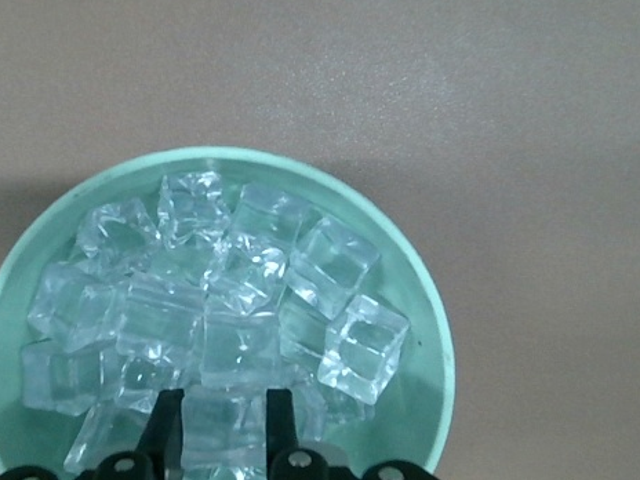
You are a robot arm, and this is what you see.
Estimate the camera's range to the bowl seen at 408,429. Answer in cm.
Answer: It's roughly 16.0 centimetres from the lens.
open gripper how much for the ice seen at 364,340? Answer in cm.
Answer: Best guess: 2.4 centimetres.
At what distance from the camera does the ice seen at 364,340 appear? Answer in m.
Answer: I'd estimate 0.168 metres.
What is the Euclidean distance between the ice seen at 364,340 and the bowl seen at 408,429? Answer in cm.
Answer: ~2.9 centimetres
